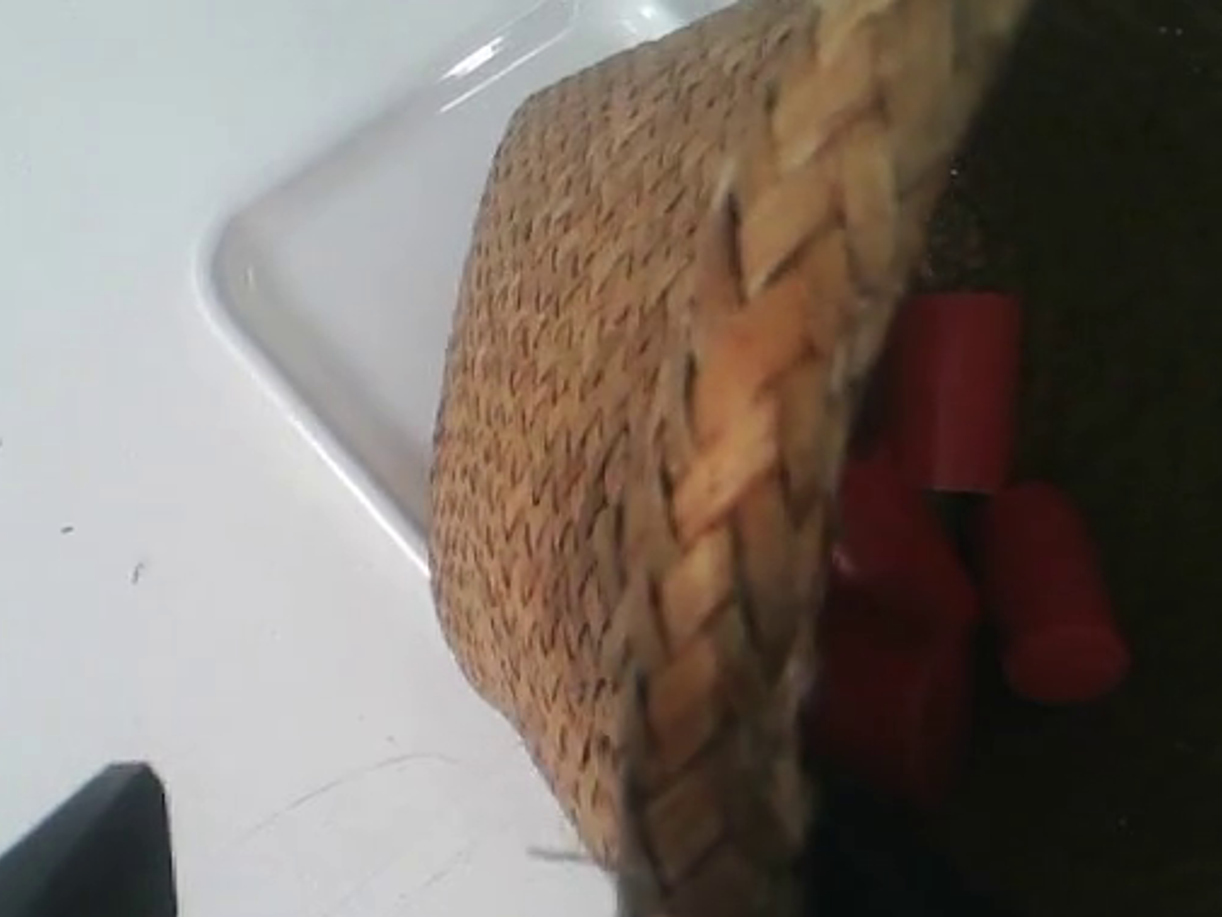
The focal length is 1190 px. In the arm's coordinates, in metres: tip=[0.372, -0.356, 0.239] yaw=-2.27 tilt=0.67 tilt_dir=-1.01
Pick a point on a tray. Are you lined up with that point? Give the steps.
Tray: at (327, 289)
Going straight down, the gripper lands at: (262, 858)
Gap right in the picture ≈ 0.013 m
Gap up in the picture ≈ 0.170 m
Picture right, in the arm's axes = (cos(yaw), sin(yaw)) = (cos(-2.27), sin(-2.27)) = (-0.644, -0.765)
Picture up, in the arm's axes = (-sin(yaw), cos(yaw)) = (0.765, -0.644)
Move = gap right × picture right + gap up × picture up = 0.013 × (-0.644, -0.765) + 0.170 × (0.765, -0.644) = (0.122, -0.119) m
Target = tip + move = (0.372, -0.356) + (0.122, -0.119) = (0.494, -0.475) m
Length of the move = √(0.122² + (-0.119)²) = 0.170 m
Lined up (within 0.02 m)? 0.170 ≥ 0.02, so no
